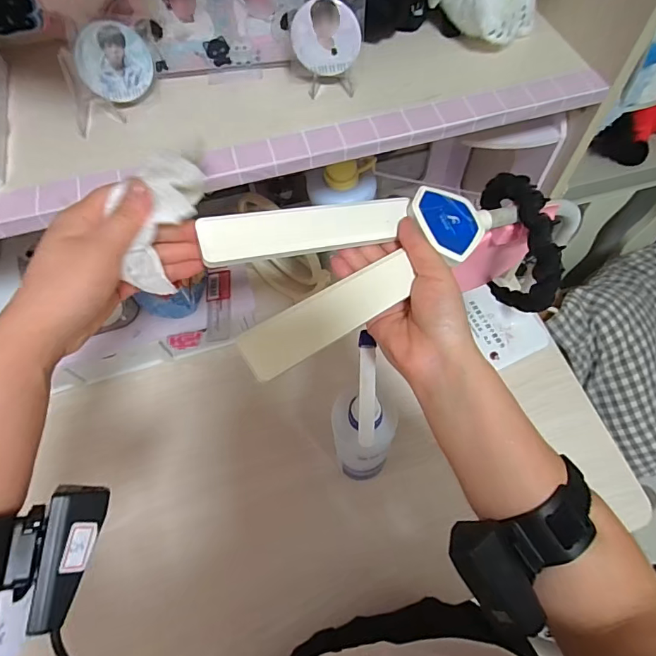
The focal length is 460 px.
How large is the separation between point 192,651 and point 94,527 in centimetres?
33.9

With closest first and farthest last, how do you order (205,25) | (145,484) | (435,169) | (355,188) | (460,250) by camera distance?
(460,250) < (205,25) < (355,188) < (145,484) < (435,169)

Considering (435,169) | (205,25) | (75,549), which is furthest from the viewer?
(435,169)

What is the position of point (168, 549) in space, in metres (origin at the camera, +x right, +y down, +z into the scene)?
(-0.182, 0.256, 0.560)

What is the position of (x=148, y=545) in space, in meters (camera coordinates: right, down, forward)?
(-0.205, 0.249, 0.557)

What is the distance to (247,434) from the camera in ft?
2.01

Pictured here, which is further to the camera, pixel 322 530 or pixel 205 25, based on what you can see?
pixel 322 530

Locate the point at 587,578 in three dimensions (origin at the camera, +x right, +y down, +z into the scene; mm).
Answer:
(161, 154, 282)

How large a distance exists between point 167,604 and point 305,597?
0.15m

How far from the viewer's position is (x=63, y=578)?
0.869ft

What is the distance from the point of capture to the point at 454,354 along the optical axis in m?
0.30

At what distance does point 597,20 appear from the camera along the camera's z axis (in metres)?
0.38

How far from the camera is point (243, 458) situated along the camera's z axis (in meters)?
0.60

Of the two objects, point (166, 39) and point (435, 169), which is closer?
point (166, 39)

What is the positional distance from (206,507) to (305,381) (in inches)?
7.60

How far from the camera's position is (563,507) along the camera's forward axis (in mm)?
287

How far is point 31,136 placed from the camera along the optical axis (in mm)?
392

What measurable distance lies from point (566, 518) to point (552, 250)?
0.705 ft

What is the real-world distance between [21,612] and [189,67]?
61.2 cm

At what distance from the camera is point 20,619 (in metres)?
0.55

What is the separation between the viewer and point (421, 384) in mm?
310

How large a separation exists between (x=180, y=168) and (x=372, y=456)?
0.31m

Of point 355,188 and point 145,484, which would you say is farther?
point 145,484
